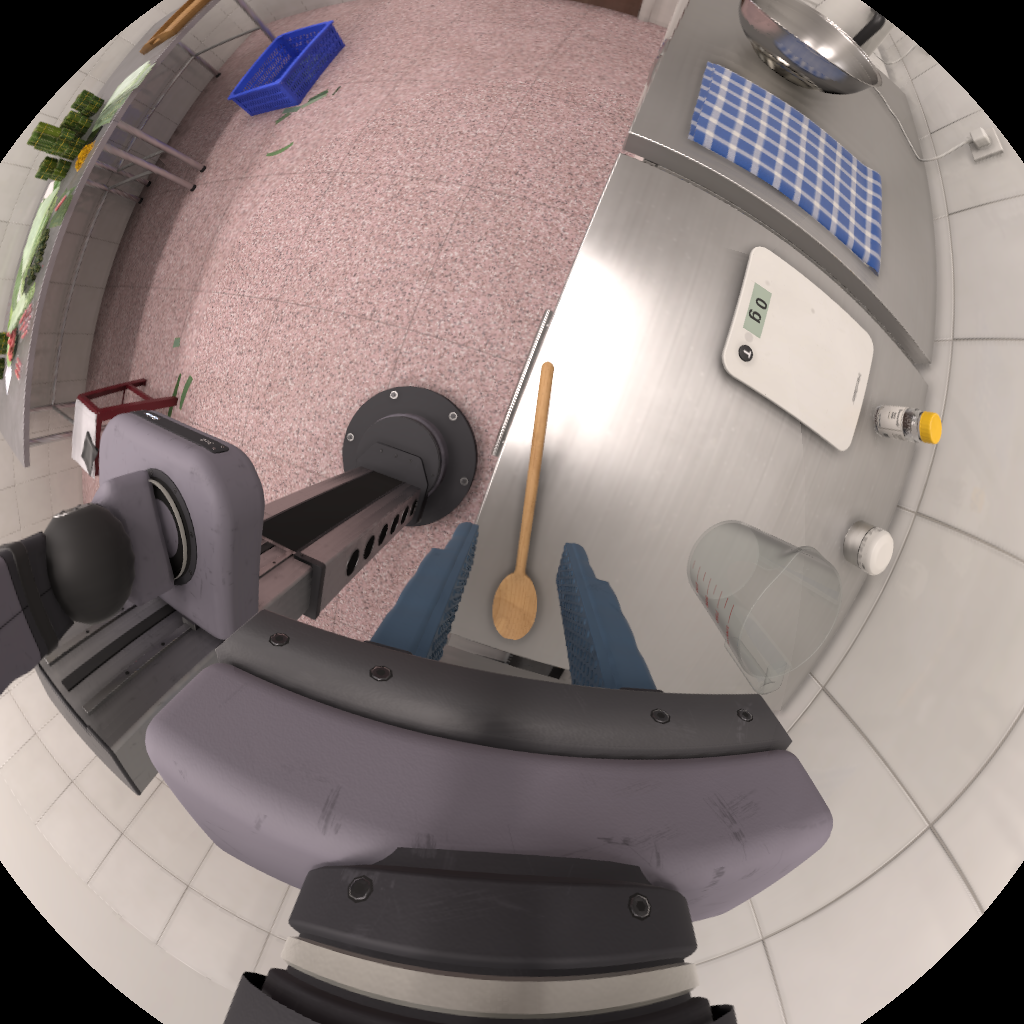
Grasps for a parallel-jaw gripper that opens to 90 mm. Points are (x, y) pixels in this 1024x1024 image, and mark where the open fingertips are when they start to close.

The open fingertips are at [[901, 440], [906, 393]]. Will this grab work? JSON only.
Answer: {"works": false, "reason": "misses"}

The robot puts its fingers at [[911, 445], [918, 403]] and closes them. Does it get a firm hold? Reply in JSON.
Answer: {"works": true}

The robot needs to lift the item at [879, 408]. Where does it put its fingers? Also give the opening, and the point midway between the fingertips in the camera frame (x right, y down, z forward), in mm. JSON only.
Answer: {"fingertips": [[915, 449], [917, 401]], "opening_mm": 61, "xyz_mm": [497, -106, 253]}

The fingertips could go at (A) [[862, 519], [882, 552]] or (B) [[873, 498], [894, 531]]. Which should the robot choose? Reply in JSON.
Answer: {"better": "A", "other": "misses"}

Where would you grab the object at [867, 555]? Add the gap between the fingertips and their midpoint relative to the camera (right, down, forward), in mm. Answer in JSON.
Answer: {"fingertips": [[855, 574], [878, 519]], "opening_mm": 82, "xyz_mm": [478, 47, 339]}

